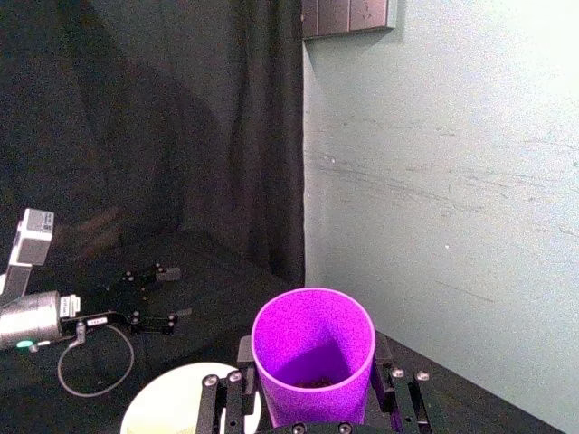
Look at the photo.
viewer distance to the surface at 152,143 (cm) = 81.1
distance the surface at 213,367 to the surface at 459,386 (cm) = 31.8
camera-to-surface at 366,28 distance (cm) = 73.1
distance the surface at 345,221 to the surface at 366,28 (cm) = 45.9
